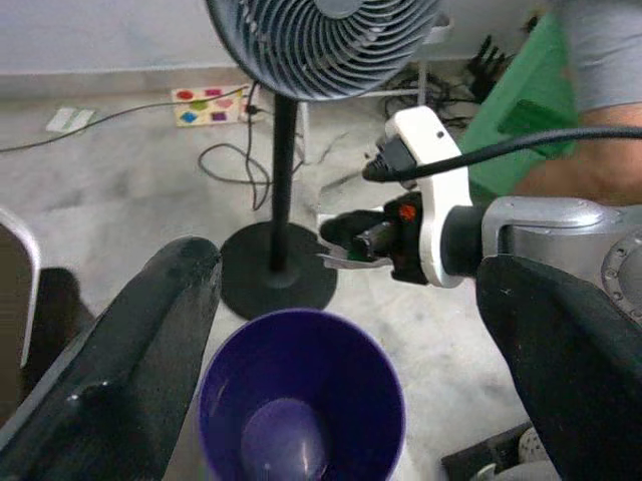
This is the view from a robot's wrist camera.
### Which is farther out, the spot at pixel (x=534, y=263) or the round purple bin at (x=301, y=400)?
the round purple bin at (x=301, y=400)

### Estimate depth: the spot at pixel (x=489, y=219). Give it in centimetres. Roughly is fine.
approximately 23cm

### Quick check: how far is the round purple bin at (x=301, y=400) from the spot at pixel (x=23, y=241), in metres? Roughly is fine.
approximately 0.58m

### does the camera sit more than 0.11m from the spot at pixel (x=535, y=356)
nope

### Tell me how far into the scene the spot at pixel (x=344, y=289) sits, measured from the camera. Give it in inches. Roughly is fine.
approximately 38in

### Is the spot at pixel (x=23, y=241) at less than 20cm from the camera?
nope

